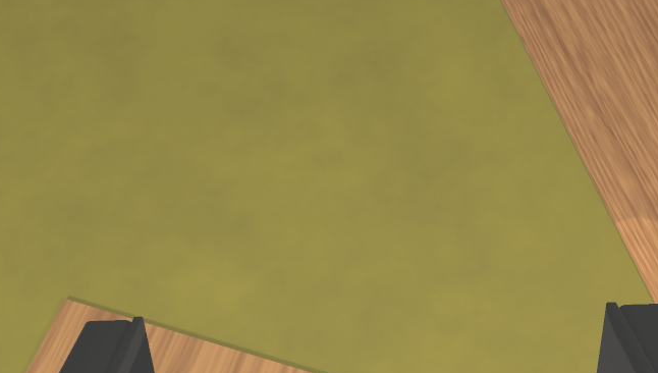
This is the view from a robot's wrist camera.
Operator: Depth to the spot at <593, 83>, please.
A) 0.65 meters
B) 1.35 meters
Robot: B
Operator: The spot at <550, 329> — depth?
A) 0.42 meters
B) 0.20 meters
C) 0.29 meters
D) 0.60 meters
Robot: A
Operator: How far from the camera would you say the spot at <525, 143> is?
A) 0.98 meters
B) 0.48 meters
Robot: B
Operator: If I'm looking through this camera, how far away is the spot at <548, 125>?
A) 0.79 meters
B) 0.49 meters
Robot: B
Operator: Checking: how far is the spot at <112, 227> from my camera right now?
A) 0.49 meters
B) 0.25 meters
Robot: A
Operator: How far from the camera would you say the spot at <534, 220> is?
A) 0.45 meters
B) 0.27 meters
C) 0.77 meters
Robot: A
